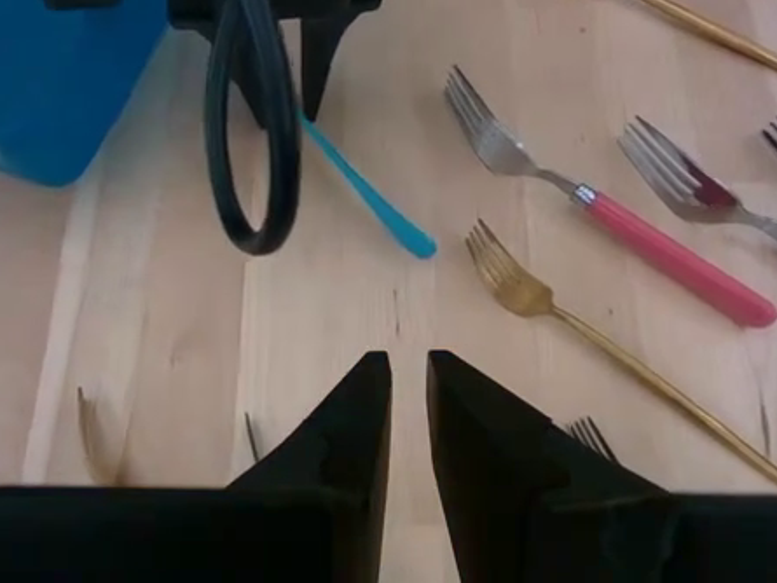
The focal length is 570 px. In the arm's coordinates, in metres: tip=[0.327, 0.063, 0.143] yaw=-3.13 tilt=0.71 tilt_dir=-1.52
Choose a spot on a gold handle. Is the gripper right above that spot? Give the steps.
Gold handle: at (709, 30)
Going straight down, the gripper lands at: (387, 437)
Offset right in the picture ≈ 0.188 m
Offset up in the picture ≈ 0.220 m
Picture right, in the arm's axes = (cos(yaw), sin(yaw)) = (cos(-3.13), sin(-3.13)) = (-1.000, -0.012)
Picture up, in the arm's axes = (-sin(yaw), cos(yaw)) = (0.012, -1.000)
Move = offset right × picture right + offset up × picture up = 0.188 × (-1.000, -0.012) + 0.220 × (0.012, -1.000) = (-0.185, -0.222) m
New position = tip + move = (0.327, 0.063) + (-0.185, -0.222) = (0.142, -0.159) m
Length of the move = √((-0.185)² + (-0.222)²) = 0.289 m
Lined up (within 0.02 m)? 0.289 ≥ 0.02, so no
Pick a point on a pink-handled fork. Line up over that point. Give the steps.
Pink-handled fork: at (702, 201)
Going straight down, the gripper lands at: (387, 437)
Offset right in the picture ≈ 0.154 m
Offset up in the picture ≈ 0.107 m
Picture right, in the arm's axes = (cos(yaw), sin(yaw)) = (cos(-3.13), sin(-3.13)) = (-1.000, -0.012)
Picture up, in the arm's axes = (-sin(yaw), cos(yaw)) = (0.012, -1.000)
Move = offset right × picture right + offset up × picture up = 0.154 × (-1.000, -0.012) + 0.107 × (0.012, -1.000) = (-0.153, -0.109) m
New position = tip + move = (0.327, 0.063) + (-0.153, -0.109) = (0.174, -0.046) m
Length of the move = √((-0.153)² + (-0.109)²) = 0.188 m
Lined up already (within 0.02 m)? 0.188 ≥ 0.02, so no
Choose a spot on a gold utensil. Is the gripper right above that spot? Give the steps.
Gold utensil: at (519, 292)
Going straight down, the gripper lands at: (387, 437)
Offset right in the picture ≈ 0.063 m
Offset up in the picture ≈ 0.064 m
Picture right, in the arm's axes = (cos(yaw), sin(yaw)) = (cos(-3.13), sin(-3.13)) = (-1.000, -0.012)
Picture up, in the arm's axes = (-sin(yaw), cos(yaw)) = (0.012, -1.000)
Move = offset right × picture right + offset up × picture up = 0.063 × (-1.000, -0.012) + 0.064 × (0.012, -1.000) = (-0.062, -0.065) m
New position = tip + move = (0.327, 0.063) + (-0.062, -0.065) = (0.265, -0.002) m
Length of the move = √((-0.062)² + (-0.065)²) = 0.090 m
Lined up (within 0.02 m)? 0.090 ≥ 0.02, so no
